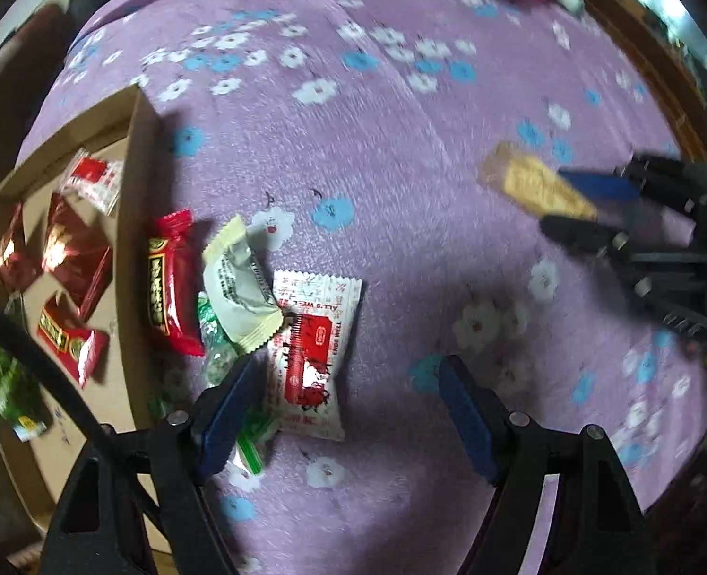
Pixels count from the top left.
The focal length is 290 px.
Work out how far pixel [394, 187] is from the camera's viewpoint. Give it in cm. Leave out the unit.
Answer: 14.0
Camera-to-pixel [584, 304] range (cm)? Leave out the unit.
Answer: 13.5
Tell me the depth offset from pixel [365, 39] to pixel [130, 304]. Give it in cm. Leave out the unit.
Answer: -5.4
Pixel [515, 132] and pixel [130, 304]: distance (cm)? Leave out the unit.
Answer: 23.9
